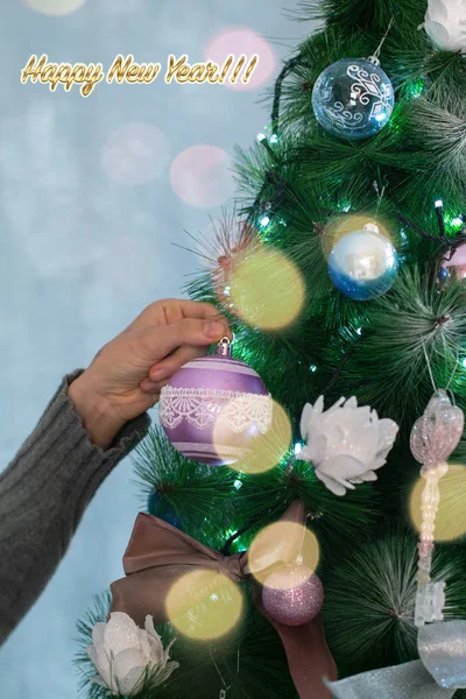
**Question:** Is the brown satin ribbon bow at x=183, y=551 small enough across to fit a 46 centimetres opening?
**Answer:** Yes

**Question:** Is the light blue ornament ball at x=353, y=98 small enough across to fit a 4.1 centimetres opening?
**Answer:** No

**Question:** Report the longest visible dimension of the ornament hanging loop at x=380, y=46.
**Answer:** 4.8 centimetres

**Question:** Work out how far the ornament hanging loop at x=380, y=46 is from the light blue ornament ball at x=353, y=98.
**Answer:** 8.9 centimetres

